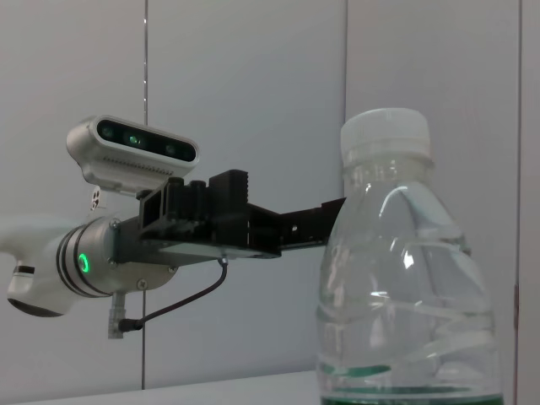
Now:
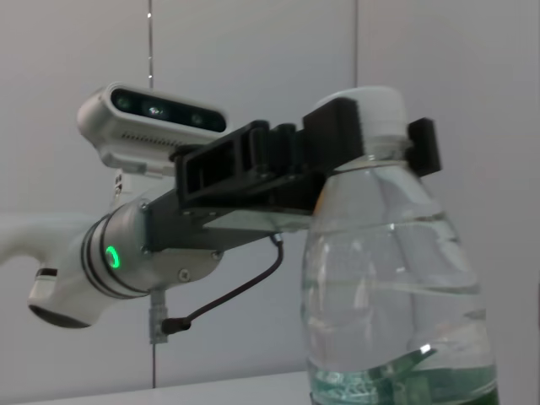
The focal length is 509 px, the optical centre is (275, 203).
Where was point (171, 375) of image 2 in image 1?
[160, 375]
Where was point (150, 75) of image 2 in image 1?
[142, 83]
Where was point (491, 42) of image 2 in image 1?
[468, 58]
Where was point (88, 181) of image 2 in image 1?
[80, 186]
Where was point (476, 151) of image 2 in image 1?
[454, 160]
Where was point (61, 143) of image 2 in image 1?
[53, 148]
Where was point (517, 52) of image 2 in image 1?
[492, 68]
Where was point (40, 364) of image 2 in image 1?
[31, 365]
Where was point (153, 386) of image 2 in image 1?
[142, 388]
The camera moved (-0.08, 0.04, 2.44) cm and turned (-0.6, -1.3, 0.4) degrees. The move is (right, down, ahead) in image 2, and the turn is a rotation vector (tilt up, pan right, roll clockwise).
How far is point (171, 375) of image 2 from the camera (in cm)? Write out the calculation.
In image 1: (160, 375)
Lens distortion: small
Without the rotation = (160, 375) rotated by (0.6, 1.3, -0.4) degrees = (174, 369)
Parallax in y = 369 − 375 = -6 px, too small to triangulate
Depth ≈ 79.2 cm
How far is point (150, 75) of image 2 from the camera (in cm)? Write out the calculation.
In image 1: (142, 83)
Lens distortion: small
Without the rotation = (142, 83) rotated by (0.6, 1.3, -0.4) degrees = (153, 79)
Parallax in y = 79 − 75 = 4 px, too small to triangulate
Depth ≈ 77.4 cm
